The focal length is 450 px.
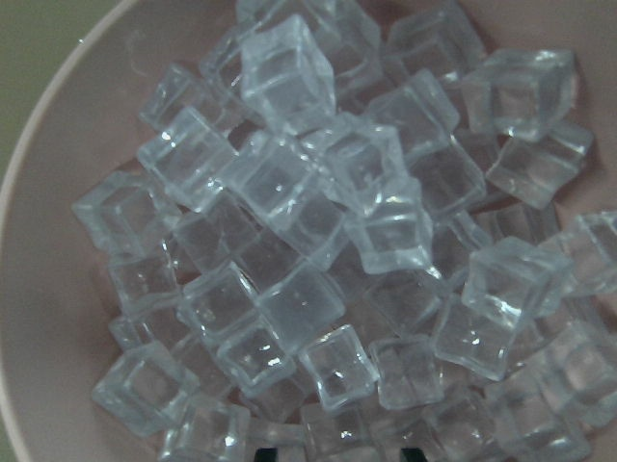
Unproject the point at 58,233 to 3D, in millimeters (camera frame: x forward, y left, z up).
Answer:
(139, 78, 0)

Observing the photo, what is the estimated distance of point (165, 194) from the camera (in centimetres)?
15.4

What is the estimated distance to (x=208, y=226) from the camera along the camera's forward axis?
15.8 cm

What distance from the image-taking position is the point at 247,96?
14.5 centimetres

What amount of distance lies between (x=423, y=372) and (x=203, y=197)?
0.325 feet

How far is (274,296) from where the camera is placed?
15.6 cm

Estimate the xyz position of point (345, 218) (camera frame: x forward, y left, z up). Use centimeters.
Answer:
(15.1, -1.2, 0.5)

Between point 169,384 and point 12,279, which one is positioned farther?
point 169,384

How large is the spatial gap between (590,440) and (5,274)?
7.93 inches

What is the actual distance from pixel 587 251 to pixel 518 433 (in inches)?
2.69

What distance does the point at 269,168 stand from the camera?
14.9cm

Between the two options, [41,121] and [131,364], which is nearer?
[41,121]

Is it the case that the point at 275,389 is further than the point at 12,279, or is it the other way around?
the point at 275,389

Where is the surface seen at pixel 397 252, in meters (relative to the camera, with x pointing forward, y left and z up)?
(0.153, -0.030, -0.007)

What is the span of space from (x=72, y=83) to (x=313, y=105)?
7.0 centimetres

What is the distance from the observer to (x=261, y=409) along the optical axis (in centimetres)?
16.5

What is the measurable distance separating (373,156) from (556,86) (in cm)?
6.1

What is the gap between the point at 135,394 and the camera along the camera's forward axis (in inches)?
5.81

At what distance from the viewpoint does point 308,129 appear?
148mm

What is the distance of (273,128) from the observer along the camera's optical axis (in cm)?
14.9

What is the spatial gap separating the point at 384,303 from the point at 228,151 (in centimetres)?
7.6
